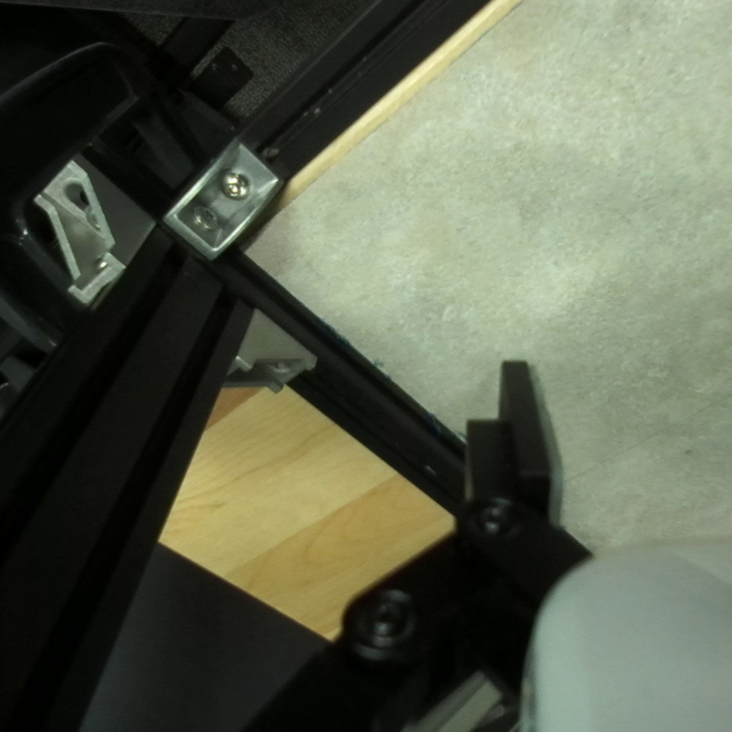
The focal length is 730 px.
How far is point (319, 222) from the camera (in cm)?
24.2
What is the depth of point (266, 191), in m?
0.231
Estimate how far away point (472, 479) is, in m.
0.122
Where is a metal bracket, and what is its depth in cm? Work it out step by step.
Position in the image: (229, 196)
Endpoints: (188, 240), (261, 160)
Size in pixels = sqrt((261 - 188)^2 + (240 - 160)^2) = 108 px
True size: about 3.4 cm
Distance = focal length * true size / size in pixels = 730 * 3.4 / 108 = 23.0 cm
